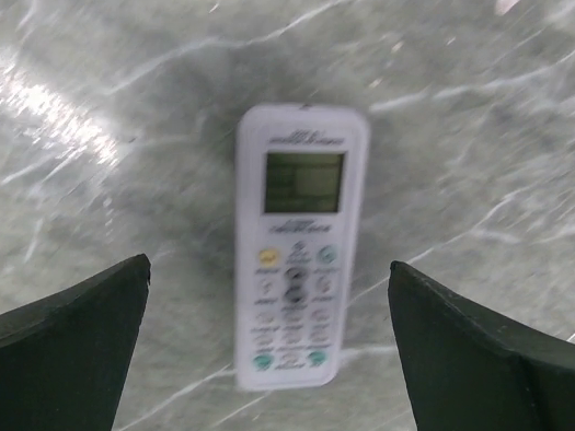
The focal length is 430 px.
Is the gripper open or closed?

Open

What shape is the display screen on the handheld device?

Rectangular

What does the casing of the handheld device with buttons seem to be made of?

Plastic

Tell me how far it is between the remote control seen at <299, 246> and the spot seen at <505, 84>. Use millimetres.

114

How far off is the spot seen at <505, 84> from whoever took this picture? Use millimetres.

185

